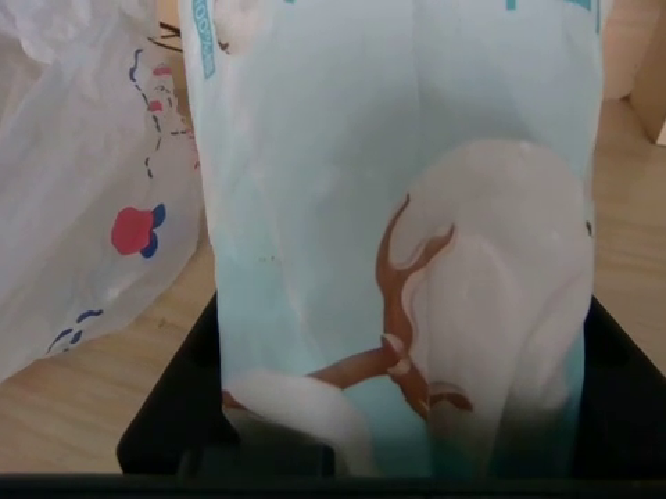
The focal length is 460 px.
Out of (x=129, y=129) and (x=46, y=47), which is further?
(x=46, y=47)

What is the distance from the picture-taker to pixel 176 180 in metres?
0.22

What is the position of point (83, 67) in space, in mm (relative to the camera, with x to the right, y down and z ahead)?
(-101, -74, 191)

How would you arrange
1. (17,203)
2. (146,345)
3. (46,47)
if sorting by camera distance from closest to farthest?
(17,203) → (146,345) → (46,47)

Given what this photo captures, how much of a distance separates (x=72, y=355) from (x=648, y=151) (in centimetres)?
40.3

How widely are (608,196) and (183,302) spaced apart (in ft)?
0.90

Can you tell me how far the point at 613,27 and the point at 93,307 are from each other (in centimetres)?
44.5

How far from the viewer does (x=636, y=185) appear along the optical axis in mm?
305

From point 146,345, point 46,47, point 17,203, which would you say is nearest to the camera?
point 17,203

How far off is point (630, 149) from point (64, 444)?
0.40 m

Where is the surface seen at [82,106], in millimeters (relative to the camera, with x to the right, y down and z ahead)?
(-98, -56, 183)

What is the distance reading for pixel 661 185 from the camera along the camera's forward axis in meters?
0.30

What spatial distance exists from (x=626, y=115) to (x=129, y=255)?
0.41 metres

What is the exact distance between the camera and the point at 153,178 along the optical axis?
208 mm

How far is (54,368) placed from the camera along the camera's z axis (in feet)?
0.65

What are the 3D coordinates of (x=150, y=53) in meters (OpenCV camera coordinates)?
(-0.086, -0.093, 0.220)

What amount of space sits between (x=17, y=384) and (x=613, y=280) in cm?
28.4

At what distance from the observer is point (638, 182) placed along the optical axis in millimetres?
308

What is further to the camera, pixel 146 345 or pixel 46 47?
pixel 46 47

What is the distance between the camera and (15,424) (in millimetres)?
179

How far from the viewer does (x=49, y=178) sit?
0.17 m

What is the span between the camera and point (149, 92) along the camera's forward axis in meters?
0.21
